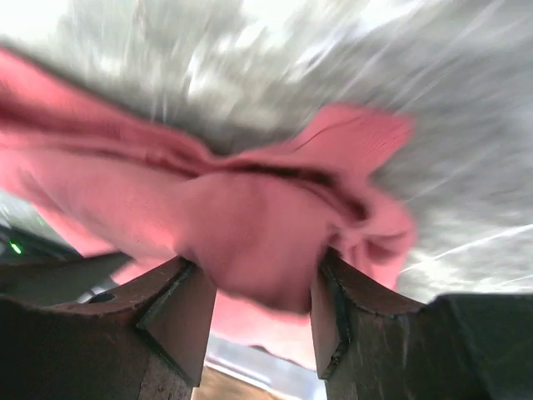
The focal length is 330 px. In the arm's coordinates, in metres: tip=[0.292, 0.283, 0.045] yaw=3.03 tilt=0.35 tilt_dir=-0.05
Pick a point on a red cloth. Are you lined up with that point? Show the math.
Red cloth: at (119, 181)
Where the gripper would land: (283, 190)
Offset right in the picture: about -0.070 m
Offset up in the picture: about 0.014 m
Picture right, in the arm's axes = (cos(yaw), sin(yaw)) = (cos(3.03), sin(3.03)) = (-0.994, 0.111)
Picture up, in the arm's axes = (-sin(yaw), cos(yaw)) = (-0.111, -0.994)
Move = offset right * picture right + offset up * picture up = -0.070 * (-0.994, 0.111) + 0.014 * (-0.111, -0.994) = (0.068, -0.022) m
New position = tip + move = (0.292, 0.283) + (0.068, -0.022) = (0.360, 0.261) m
Distance to move = sqrt(0.068^2 + (-0.022)^2) = 0.071 m
Lined up (within 0.02 m)? 0.071 >= 0.02, so no
